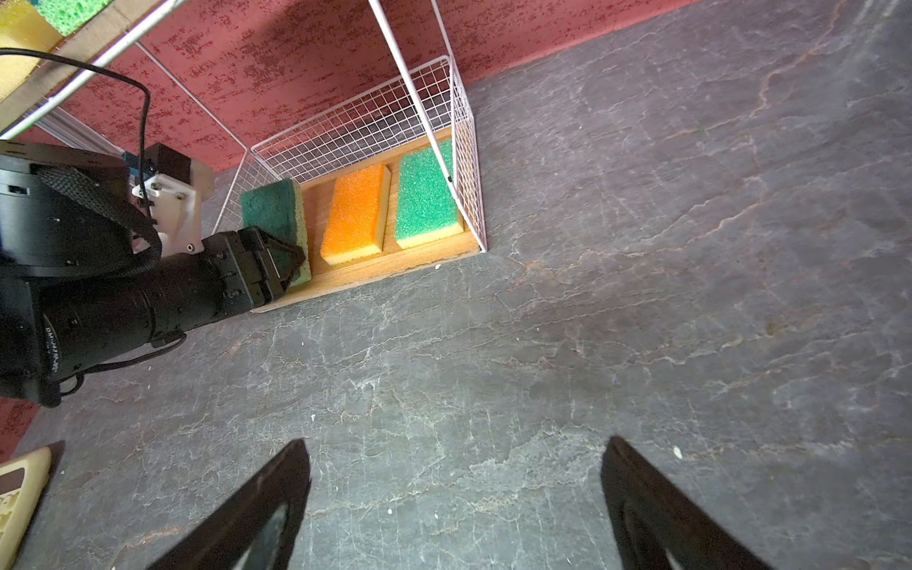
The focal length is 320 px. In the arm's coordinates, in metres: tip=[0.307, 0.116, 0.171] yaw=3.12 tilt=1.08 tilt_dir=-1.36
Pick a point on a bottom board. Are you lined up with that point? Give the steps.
Bottom board: at (334, 278)
Where the gripper would land if lowered straight down: (537, 478)
Gap right in the image: about -0.192 m
Gap up in the image: about 0.182 m
Image right, in the arm's axes = (cos(yaw), sin(yaw)) = (cos(3.12), sin(3.12)) = (-1.000, 0.022)
Image up, in the arm's axes = (-sin(yaw), cos(yaw)) = (-0.022, -1.000)
Move = gap right * image right + gap up * image up = -0.192 * (-1.000, 0.022) + 0.182 * (-0.022, -1.000) = (0.188, -0.186) m
Target = tip + move = (0.307, 0.116) + (0.188, -0.186) = (0.495, -0.070) m
Distance to move = sqrt(0.188^2 + (-0.186)^2) = 0.264 m
Lined up (within 0.02 m)? 0.264 >= 0.02, so no
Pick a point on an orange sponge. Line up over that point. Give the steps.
Orange sponge: at (356, 226)
Where the gripper would land if lowered straight down: (537, 478)
Gap right in the image: about -0.157 m
Gap up in the image: about 0.226 m
Image right, in the arm's axes = (cos(yaw), sin(yaw)) = (cos(3.12), sin(3.12)) = (-1.000, 0.022)
Image up, in the arm's axes = (-sin(yaw), cos(yaw)) = (-0.022, -1.000)
Move = gap right * image right + gap up * image up = -0.157 * (-1.000, 0.022) + 0.226 * (-0.022, -1.000) = (0.152, -0.229) m
Target = tip + move = (0.307, 0.116) + (0.152, -0.229) = (0.459, -0.113) m
Distance to move = sqrt(0.152^2 + (-0.229)^2) = 0.275 m
Lined up to begin with (within 0.02 m)? 0.275 >= 0.02, so no
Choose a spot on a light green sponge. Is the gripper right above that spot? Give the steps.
Light green sponge: at (71, 18)
Where the gripper would land if lowered straight down: (537, 478)
Gap right in the image: about -0.174 m
Gap up in the image: about 0.194 m
Image right, in the arm's axes = (cos(yaw), sin(yaw)) = (cos(3.12), sin(3.12)) = (-1.000, 0.022)
Image up, in the arm's axes = (-sin(yaw), cos(yaw)) = (-0.022, -1.000)
Move = gap right * image right + gap up * image up = -0.174 * (-1.000, 0.022) + 0.194 * (-0.022, -1.000) = (0.170, -0.198) m
Target = tip + move = (0.307, 0.116) + (0.170, -0.198) = (0.477, -0.082) m
Distance to move = sqrt(0.170^2 + (-0.198)^2) = 0.261 m
Lined up (within 0.02 m)? 0.261 >= 0.02, so no
